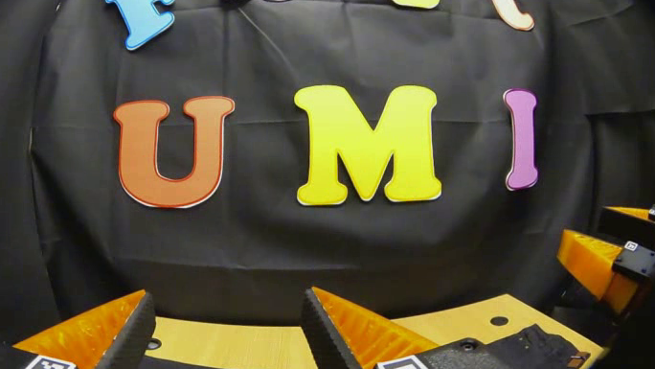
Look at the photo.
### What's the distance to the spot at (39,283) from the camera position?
51.6cm

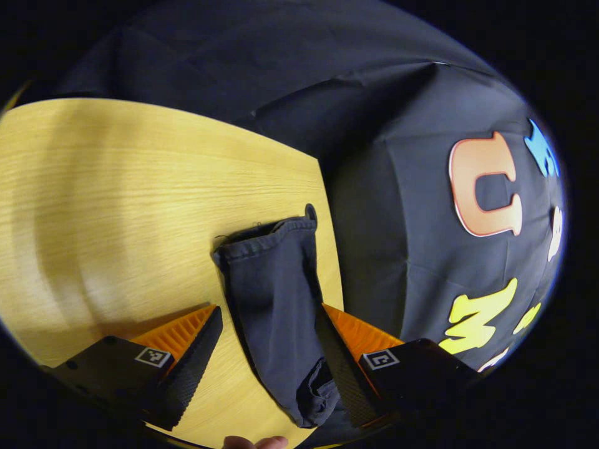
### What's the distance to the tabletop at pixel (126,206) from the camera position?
9.2cm

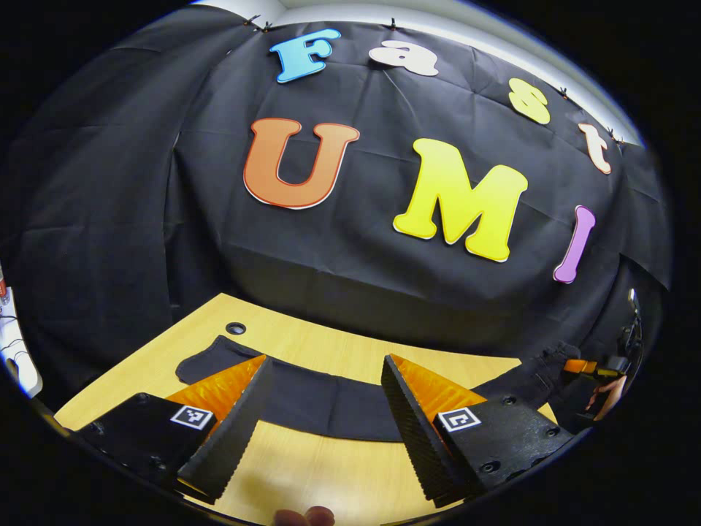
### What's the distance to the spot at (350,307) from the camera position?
65.1cm

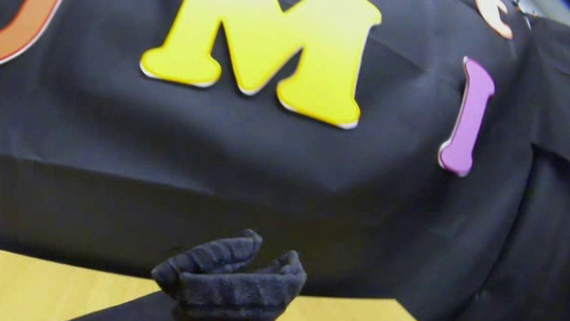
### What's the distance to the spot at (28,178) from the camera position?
31.9cm

